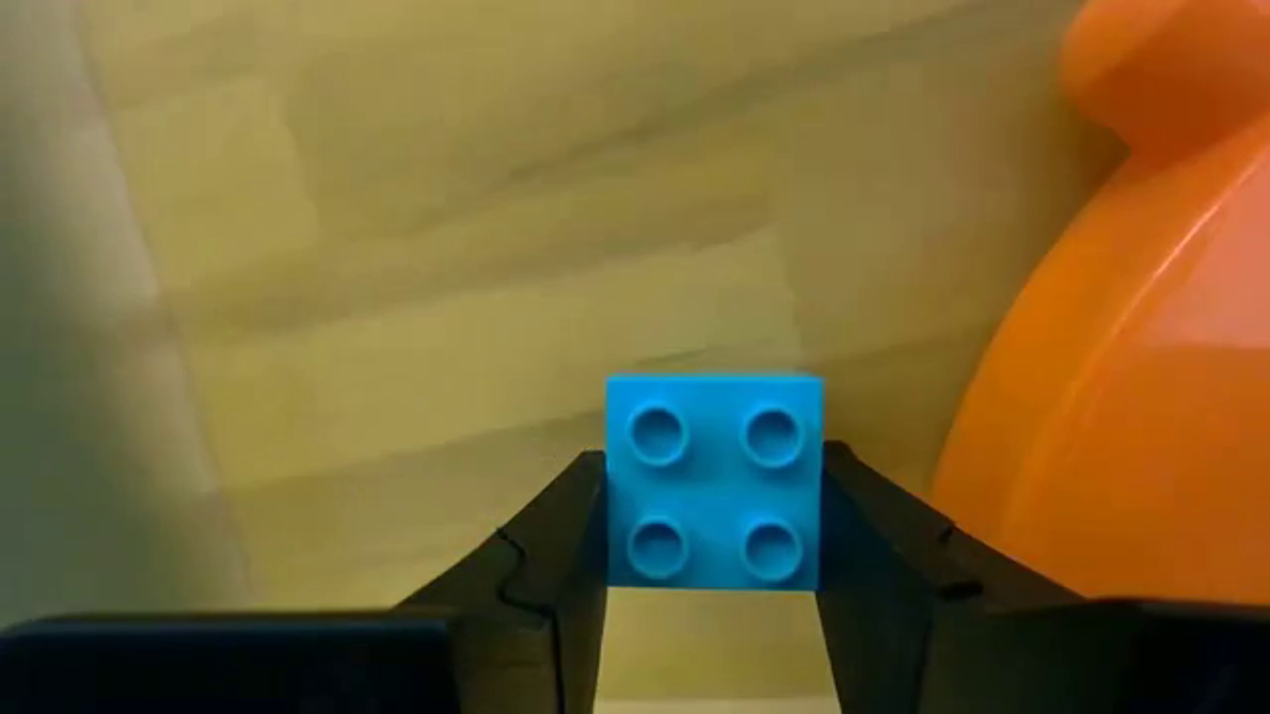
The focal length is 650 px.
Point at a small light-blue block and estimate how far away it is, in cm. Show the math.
Position in the image: (713, 482)
Endpoints: (714, 375), (714, 588)
Size in pixels = 588 − 375 = 213 px
Physical size ≈ 2.9 cm
Depth = focal length × physical size / size in pixels = 650 × 2.9 / 213 = 8.8 cm
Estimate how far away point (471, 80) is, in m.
0.108
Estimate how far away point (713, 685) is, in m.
0.126
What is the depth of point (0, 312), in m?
0.122
